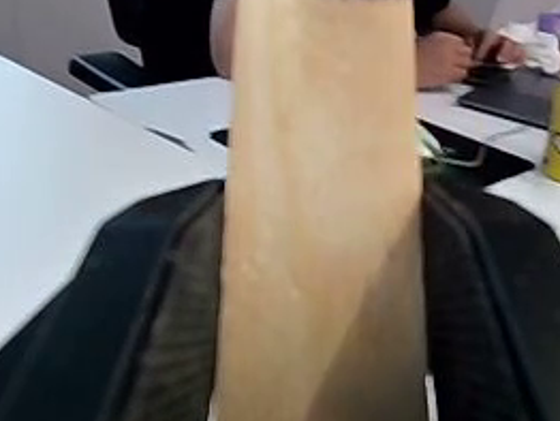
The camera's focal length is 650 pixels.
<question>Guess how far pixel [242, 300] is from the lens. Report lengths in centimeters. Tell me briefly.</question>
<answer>Somewhere near 8.6cm.</answer>
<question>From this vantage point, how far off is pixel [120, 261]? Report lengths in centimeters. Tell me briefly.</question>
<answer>I'd estimate 6.9cm.</answer>
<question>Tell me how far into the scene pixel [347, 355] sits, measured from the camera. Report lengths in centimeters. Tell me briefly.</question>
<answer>Estimated at 8.3cm.</answer>
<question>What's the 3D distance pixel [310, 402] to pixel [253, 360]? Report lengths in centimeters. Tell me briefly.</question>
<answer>Looks like 0.9cm.</answer>
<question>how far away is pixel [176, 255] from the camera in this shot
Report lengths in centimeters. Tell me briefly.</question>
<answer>Roughly 7.1cm from the viewpoint.</answer>
